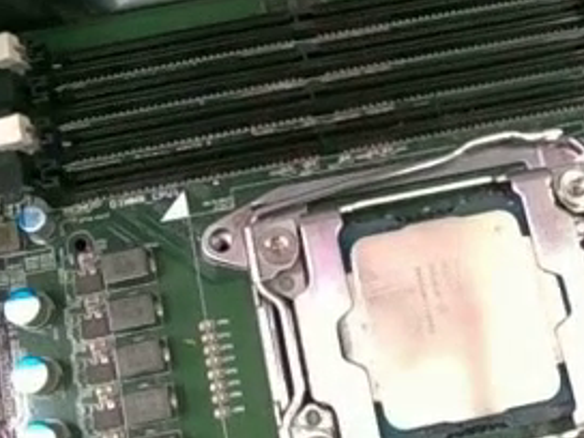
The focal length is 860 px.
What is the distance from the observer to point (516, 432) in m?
0.182

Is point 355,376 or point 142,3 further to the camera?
point 142,3

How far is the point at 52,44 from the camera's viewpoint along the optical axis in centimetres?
20.9

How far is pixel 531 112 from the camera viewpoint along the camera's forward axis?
0.201m

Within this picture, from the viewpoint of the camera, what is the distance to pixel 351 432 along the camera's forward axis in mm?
180

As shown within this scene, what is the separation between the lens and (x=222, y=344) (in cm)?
19.2

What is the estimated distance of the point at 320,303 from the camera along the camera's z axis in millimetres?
187

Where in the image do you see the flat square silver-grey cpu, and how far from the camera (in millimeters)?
(460, 310), 184 millimeters

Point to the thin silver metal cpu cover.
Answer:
(301, 310)

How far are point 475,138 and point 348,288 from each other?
48 millimetres

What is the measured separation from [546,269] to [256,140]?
0.072 meters

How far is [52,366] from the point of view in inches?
7.35

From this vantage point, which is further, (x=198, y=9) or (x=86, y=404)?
(x=198, y=9)

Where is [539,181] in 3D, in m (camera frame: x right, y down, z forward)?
(0.057, -0.009, 0.193)

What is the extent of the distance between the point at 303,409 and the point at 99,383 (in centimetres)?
4.5

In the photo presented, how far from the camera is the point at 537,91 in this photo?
20.1 cm

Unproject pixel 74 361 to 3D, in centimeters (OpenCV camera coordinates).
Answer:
(-4.8, 3.2, 19.1)

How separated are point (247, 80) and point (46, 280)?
2.59 inches

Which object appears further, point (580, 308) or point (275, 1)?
point (275, 1)
